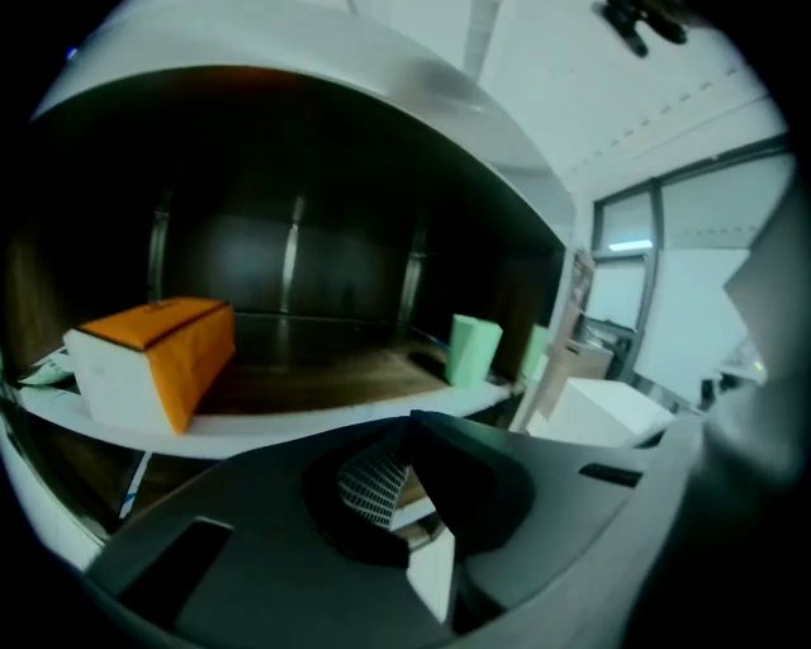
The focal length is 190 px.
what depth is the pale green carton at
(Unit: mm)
232mm
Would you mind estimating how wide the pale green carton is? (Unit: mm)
62mm
